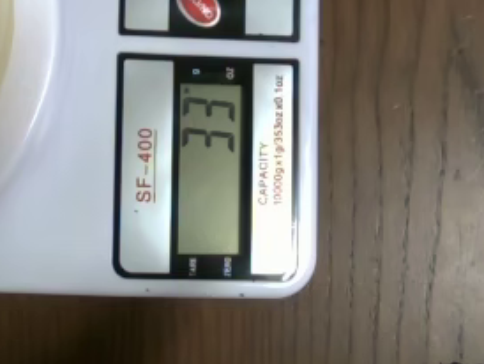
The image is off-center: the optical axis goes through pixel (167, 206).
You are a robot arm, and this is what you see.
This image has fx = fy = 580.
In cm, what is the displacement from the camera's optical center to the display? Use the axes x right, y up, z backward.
[1.2, 0.3, -17.4]
